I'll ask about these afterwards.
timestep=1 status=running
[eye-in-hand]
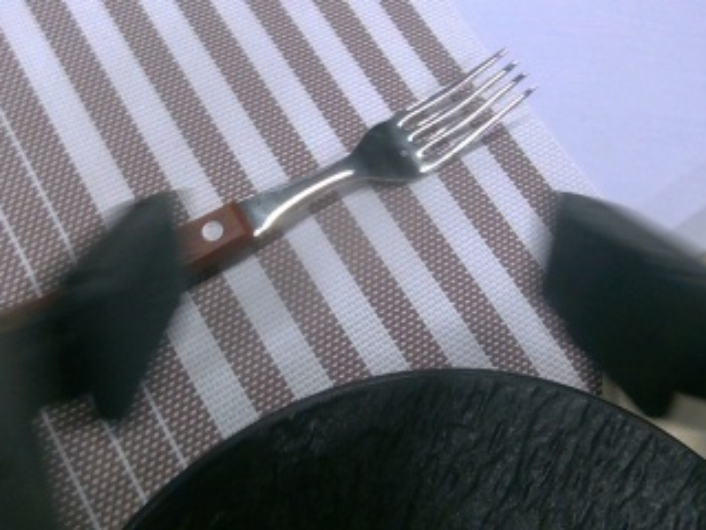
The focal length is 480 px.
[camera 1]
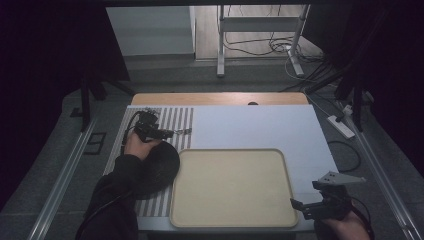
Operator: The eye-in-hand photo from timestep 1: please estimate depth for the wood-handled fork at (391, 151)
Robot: The camera sees the wood-handled fork at (391, 151) at a depth of 0.162 m.
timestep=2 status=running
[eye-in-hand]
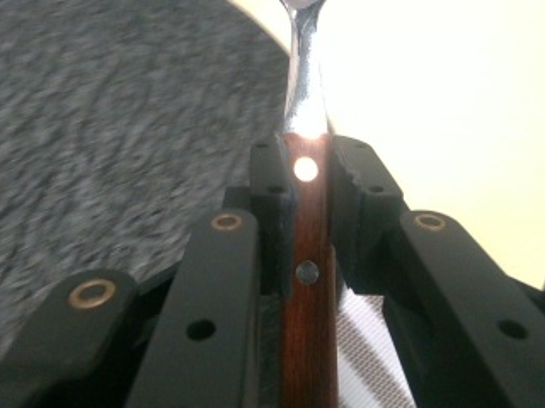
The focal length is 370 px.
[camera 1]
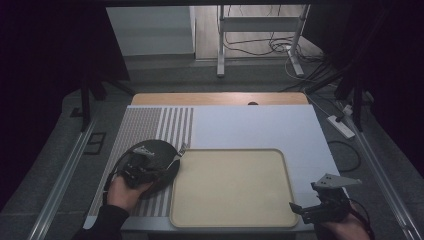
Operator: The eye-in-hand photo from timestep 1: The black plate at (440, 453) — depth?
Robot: The estimated depth of the black plate at (440, 453) from the camera is 0.122 m.
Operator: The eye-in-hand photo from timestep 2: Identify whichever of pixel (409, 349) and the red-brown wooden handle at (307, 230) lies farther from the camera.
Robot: Between the red-brown wooden handle at (307, 230) and pixel (409, 349), the one that lies farther from the camera is the red-brown wooden handle at (307, 230).
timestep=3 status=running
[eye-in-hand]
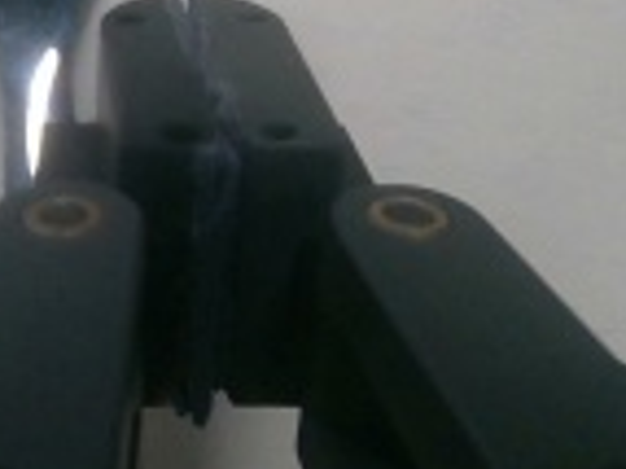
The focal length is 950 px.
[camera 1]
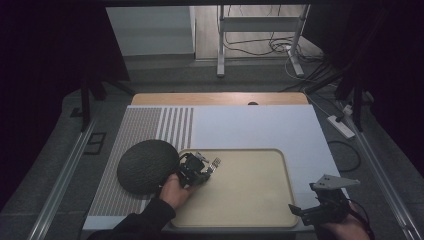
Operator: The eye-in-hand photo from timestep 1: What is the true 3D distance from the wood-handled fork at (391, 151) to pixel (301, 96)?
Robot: The distance of the wood-handled fork at (391, 151) from pixel (301, 96) is about 0.037 m.
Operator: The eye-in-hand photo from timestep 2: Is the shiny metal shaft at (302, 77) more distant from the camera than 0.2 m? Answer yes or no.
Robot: No
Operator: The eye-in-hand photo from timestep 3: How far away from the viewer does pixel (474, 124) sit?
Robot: Relative to the camera, pixel (474, 124) sits at a depth of 0.125 m.
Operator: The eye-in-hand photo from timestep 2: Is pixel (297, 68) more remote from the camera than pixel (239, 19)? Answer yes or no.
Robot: No
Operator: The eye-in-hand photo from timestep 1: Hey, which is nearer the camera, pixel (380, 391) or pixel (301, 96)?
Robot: Of the two, pixel (380, 391) and pixel (301, 96), the one nearest the camera is pixel (380, 391).
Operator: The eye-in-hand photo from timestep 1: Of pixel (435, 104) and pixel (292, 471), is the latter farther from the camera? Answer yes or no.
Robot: No
